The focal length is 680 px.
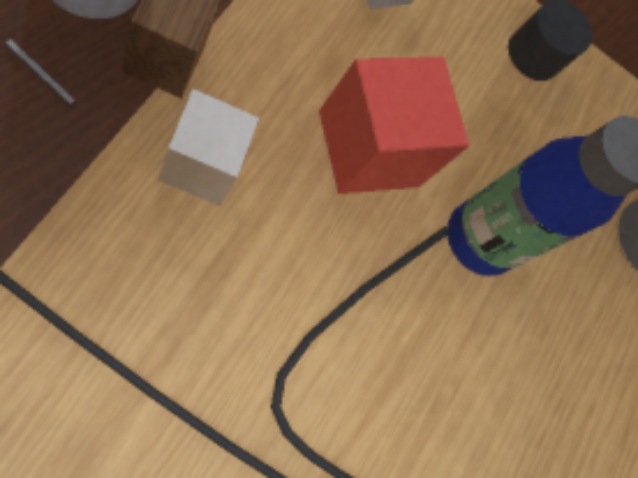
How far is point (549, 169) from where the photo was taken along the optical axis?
12.68 inches

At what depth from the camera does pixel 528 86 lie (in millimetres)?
446

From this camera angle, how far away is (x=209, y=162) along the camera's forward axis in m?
0.312

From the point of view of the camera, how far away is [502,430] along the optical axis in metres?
0.358

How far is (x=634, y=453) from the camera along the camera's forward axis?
382 millimetres

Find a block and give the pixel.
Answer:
[206,148]

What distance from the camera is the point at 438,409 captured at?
0.349 meters

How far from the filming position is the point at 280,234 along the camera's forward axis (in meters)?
0.351

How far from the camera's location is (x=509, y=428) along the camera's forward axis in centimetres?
36.0

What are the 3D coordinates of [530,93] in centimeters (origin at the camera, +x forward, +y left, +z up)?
(44.5, -12.3, 8.5)

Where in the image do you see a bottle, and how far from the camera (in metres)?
(553, 197), 0.320 metres

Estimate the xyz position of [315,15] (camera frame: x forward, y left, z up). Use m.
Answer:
(0.407, 0.004, 0.125)
